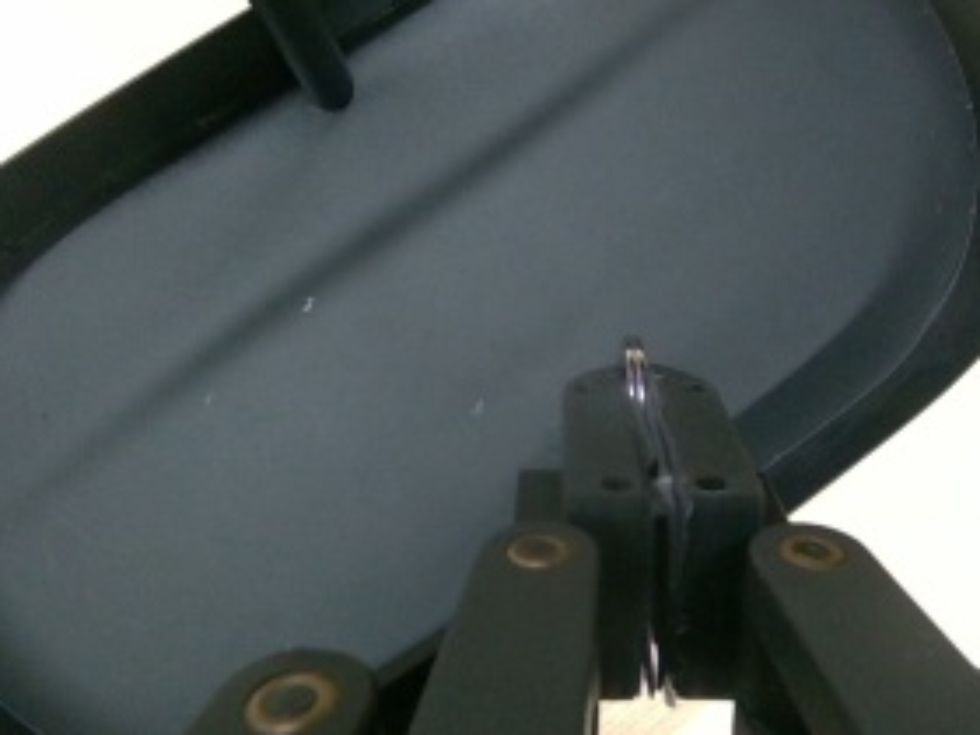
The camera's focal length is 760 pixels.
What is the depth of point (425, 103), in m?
0.189
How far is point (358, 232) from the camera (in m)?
0.187
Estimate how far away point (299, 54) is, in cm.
16.2
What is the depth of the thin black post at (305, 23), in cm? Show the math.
Actual size ~ 1.2 cm
Endpoints: (276, 41), (324, 12)
Apparent size = sqrt((324 - 276)**2 + (41 - 12)**2) = 56 px
Distance = focal length * actual size / apparent size = 760 * 1.2 / 56 = 16.3 cm
